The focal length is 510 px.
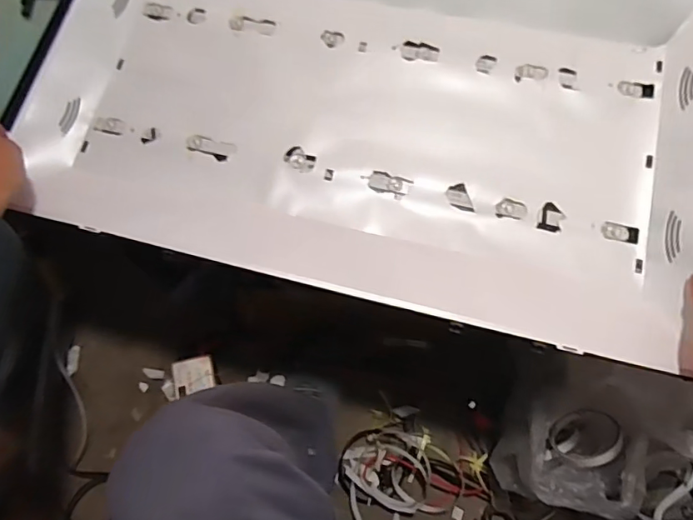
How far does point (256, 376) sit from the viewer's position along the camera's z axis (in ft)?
2.512

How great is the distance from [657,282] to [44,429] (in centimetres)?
76.9

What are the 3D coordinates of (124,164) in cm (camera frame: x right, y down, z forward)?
(-24.0, -10.4, 53.9)

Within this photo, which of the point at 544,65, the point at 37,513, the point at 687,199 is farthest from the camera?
the point at 37,513

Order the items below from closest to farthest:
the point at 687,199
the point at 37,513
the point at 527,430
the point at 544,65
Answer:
the point at 687,199, the point at 544,65, the point at 527,430, the point at 37,513

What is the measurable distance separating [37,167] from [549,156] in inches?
20.88

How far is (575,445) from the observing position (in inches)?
26.37

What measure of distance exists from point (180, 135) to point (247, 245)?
15.3 cm

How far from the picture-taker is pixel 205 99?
0.566 meters

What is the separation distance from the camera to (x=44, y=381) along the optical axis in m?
0.737

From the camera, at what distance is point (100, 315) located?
764 mm

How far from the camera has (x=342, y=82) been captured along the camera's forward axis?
1.819 ft

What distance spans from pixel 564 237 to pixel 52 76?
575 millimetres

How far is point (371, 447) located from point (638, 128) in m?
0.516

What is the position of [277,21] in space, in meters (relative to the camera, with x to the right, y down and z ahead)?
(-0.080, -0.279, 0.574)

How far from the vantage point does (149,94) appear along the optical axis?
56.9cm

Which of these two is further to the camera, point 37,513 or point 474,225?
point 37,513

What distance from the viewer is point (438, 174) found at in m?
0.530

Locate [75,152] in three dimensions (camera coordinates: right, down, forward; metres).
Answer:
(-0.297, -0.119, 0.542)

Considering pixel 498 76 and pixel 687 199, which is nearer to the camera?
pixel 687 199

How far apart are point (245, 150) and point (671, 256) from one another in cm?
43.1

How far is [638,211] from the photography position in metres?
0.513

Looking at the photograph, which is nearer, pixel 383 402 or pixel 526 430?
pixel 526 430
